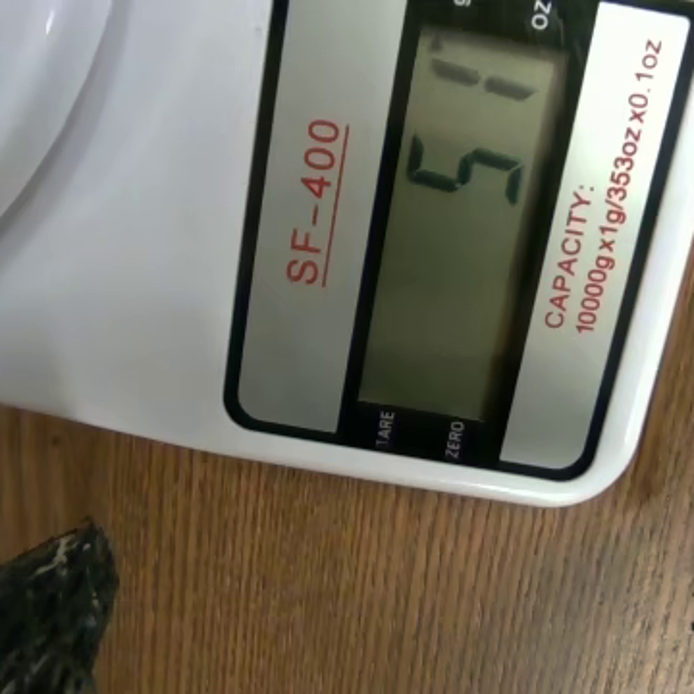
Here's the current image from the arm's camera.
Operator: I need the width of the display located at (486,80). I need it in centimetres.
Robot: 1.9 centimeters
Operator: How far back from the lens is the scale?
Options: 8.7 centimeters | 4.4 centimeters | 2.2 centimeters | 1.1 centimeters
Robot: 8.7 centimeters
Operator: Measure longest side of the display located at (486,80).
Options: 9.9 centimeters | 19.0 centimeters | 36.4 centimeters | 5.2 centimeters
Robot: 5.2 centimeters
